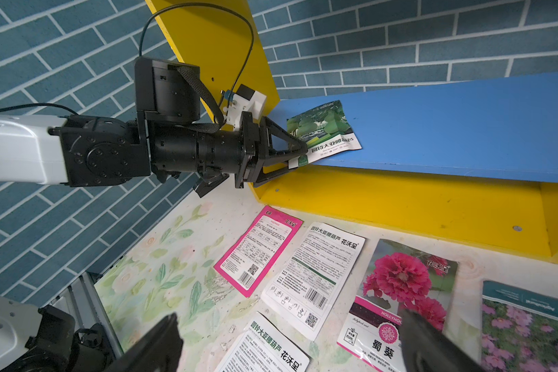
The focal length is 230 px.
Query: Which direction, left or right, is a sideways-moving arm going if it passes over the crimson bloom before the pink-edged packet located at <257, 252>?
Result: left
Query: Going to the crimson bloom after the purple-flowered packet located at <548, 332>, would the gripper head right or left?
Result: left
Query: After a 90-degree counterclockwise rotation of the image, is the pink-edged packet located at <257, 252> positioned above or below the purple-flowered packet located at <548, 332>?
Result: below
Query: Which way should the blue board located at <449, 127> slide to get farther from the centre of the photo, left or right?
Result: right
